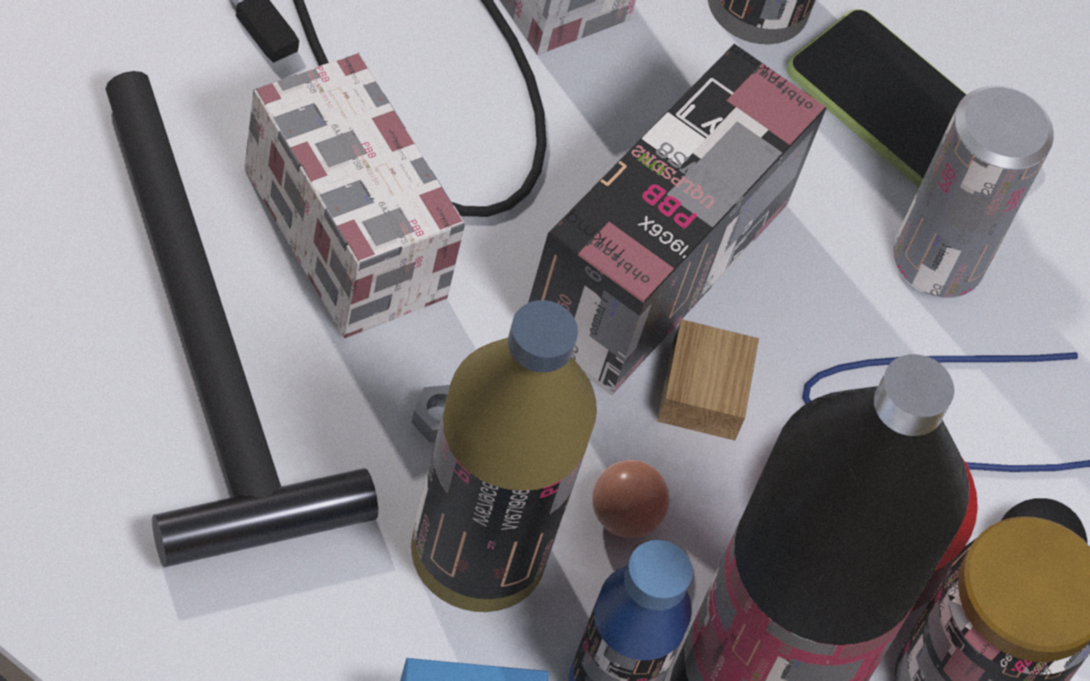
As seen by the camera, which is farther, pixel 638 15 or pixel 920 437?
pixel 638 15

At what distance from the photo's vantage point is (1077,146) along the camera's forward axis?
65.25 inches

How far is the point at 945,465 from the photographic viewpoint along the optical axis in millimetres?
1211

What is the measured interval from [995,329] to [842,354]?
92 mm

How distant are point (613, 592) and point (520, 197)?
30.3 cm

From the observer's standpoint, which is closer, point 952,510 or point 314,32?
point 952,510

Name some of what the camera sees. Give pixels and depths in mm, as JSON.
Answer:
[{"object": "ball", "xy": [630, 499], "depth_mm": 1445}]

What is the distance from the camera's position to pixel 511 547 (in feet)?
4.53

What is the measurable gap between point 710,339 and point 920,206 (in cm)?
13.7

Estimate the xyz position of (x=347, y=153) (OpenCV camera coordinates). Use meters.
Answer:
(-0.103, -0.097, 1.484)

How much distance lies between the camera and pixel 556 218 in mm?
1574

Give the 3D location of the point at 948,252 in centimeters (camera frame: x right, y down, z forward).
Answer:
(21.8, -4.8, 154.5)

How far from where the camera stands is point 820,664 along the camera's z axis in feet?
4.27

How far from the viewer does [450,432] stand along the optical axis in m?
1.33

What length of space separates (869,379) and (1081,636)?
250 millimetres

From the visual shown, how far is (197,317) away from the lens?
1476 mm

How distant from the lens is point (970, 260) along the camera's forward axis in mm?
1549

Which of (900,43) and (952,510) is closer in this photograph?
(952,510)
